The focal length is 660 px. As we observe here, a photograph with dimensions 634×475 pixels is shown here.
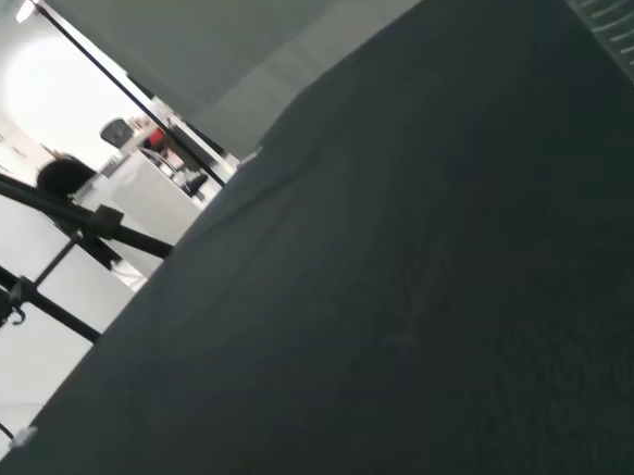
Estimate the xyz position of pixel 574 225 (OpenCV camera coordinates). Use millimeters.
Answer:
(92, -4, 238)

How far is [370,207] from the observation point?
15.75 inches

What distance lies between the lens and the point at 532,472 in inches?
6.83

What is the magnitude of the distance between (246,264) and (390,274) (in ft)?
0.68

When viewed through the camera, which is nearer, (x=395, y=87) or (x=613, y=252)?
(x=613, y=252)

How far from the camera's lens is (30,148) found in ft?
23.33

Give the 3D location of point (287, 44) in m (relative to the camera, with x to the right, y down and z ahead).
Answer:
(-0.082, -0.544, 1.867)

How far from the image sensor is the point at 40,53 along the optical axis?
712.5cm

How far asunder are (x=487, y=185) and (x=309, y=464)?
0.15 m

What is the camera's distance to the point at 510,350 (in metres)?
0.21

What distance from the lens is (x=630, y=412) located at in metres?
0.17

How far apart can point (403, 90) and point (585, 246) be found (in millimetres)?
342

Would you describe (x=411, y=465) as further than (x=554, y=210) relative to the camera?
No

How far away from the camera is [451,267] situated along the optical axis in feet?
0.91

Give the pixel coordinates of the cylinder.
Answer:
[632, 29]

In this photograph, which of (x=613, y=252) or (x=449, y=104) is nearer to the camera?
(x=613, y=252)

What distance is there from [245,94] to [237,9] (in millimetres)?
295

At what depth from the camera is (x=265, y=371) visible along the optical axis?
1.102ft
